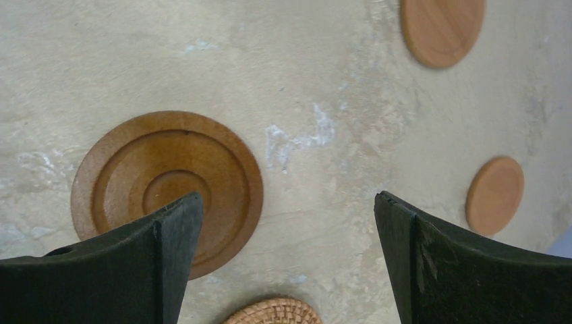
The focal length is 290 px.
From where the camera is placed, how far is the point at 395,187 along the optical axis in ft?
0.864

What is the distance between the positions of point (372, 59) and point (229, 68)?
0.111 meters

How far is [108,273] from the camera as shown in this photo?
7.3cm

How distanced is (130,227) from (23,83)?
0.370 ft

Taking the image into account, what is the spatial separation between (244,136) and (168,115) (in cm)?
4.9

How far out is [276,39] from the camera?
0.191 metres

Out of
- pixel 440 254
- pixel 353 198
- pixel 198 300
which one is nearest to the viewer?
pixel 440 254

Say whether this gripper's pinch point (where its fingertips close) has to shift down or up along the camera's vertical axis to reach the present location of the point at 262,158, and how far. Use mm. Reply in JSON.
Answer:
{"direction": "up", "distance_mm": 21}

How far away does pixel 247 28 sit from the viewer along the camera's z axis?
0.182 meters

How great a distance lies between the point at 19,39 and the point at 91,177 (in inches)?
2.90

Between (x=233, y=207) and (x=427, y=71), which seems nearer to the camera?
(x=233, y=207)

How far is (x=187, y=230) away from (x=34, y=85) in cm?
11.1

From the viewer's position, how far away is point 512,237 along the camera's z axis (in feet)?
1.193

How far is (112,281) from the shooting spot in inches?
2.91

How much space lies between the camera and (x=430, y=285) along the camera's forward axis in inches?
3.59

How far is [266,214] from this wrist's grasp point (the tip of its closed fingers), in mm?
71

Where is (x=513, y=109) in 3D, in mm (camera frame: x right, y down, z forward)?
(236, -61, 308)

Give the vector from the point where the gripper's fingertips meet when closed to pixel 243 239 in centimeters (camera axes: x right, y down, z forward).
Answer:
(-3.1, 3.5, 5.3)

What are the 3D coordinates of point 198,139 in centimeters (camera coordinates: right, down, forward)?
(-5.7, -1.7, 17.9)

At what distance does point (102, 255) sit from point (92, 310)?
0.041ft

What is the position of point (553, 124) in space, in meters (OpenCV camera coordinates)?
(0.313, -0.051, 0.346)

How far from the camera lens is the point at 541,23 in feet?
0.972

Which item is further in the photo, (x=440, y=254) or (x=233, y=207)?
(x=233, y=207)

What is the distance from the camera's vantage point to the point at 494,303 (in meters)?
0.063

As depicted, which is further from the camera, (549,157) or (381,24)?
(549,157)

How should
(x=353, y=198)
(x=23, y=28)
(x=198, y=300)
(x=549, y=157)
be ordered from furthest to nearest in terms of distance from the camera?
(x=549, y=157), (x=353, y=198), (x=198, y=300), (x=23, y=28)

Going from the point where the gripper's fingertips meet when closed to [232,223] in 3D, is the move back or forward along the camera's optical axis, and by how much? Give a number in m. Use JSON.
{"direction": "forward", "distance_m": 0.048}
